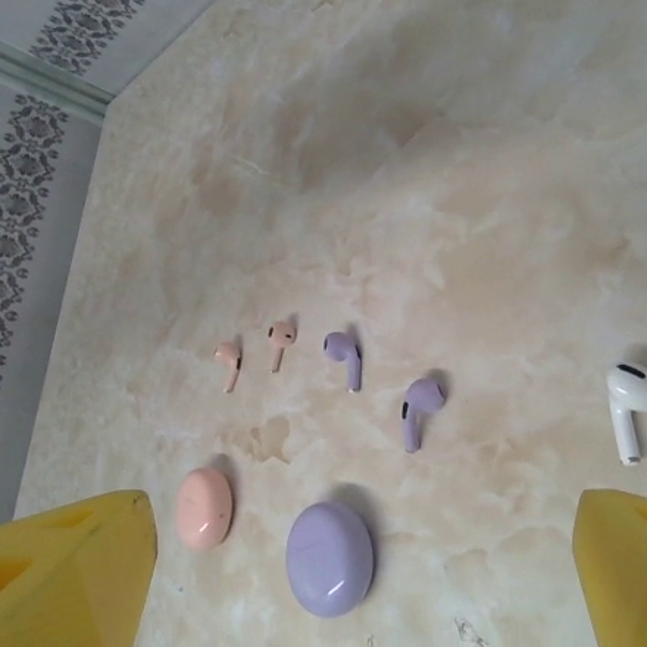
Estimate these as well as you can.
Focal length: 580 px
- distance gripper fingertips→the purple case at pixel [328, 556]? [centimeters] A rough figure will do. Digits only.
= 18
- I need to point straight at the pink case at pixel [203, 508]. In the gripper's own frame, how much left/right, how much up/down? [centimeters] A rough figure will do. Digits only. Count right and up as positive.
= -9, -19
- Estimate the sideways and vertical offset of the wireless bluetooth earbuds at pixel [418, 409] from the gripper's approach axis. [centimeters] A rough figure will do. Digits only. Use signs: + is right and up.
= 2, -8
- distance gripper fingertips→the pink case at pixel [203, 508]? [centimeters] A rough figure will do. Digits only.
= 28
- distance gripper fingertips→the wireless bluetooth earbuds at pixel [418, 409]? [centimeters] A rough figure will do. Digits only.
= 16
